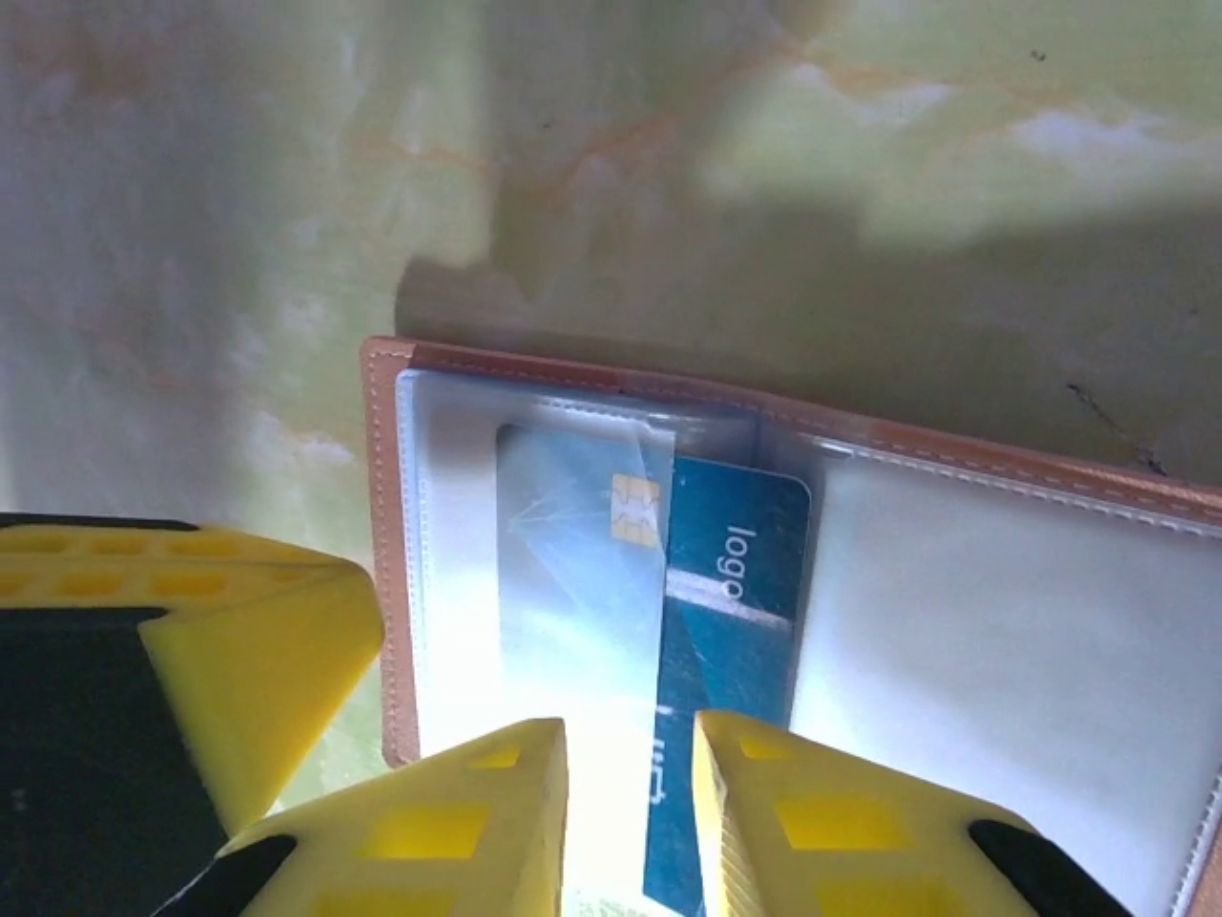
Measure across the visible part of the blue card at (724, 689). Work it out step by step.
True span: about 2.1 cm
Edge pixels: (659, 685), (787, 694)
Span in pixels = sqrt((787 - 659)^2 + (694 - 685)^2) = 128 px
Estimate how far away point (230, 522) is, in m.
0.200
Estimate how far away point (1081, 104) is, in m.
0.087
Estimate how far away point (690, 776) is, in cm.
12.4
